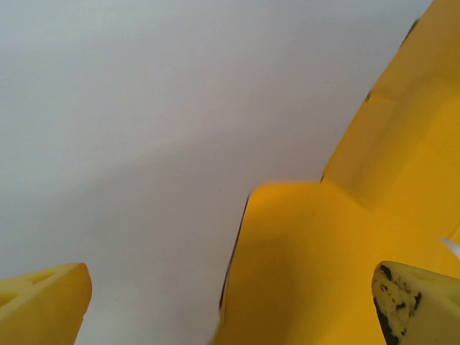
1. Tell me which way, left or right, the TCP should go for the paper box @ (x=309, y=266). Tell me briefly.
I'm going with right.
2. What is the depth gap between the gripper fingertips and the paper box @ (x=309, y=266), along the approach direction only in millimetres? Tell me briefly.
About 88 millimeters along the axis.
